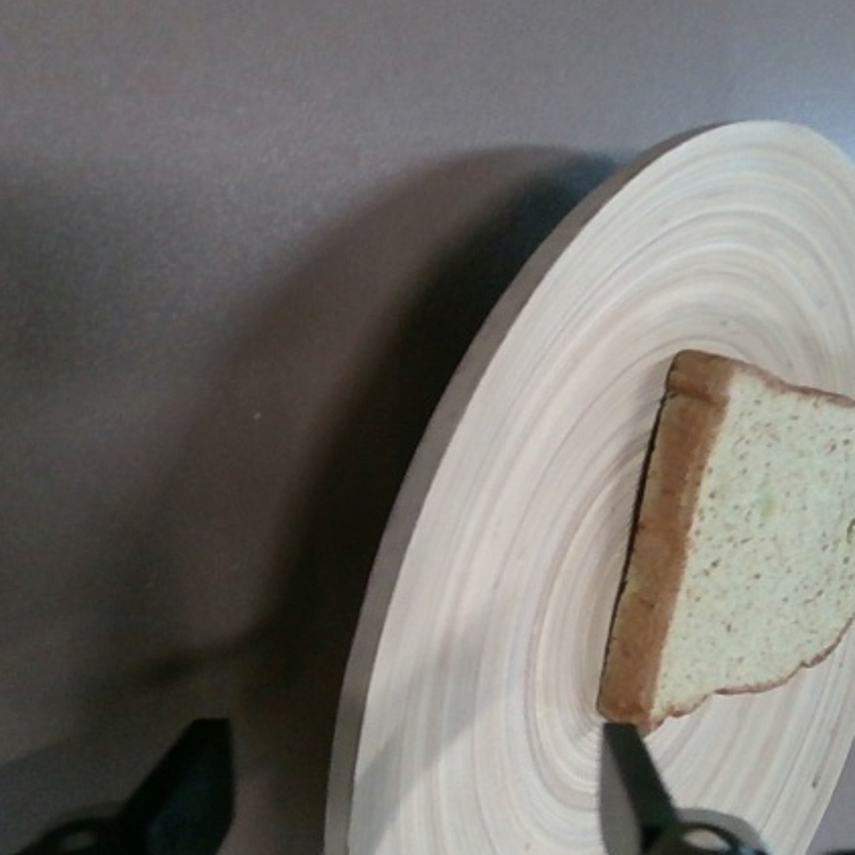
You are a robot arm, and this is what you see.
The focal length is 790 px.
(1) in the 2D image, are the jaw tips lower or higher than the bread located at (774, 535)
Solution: lower
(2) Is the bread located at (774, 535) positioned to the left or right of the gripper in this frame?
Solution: right
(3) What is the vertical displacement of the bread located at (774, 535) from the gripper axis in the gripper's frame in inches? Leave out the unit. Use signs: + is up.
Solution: 1.4
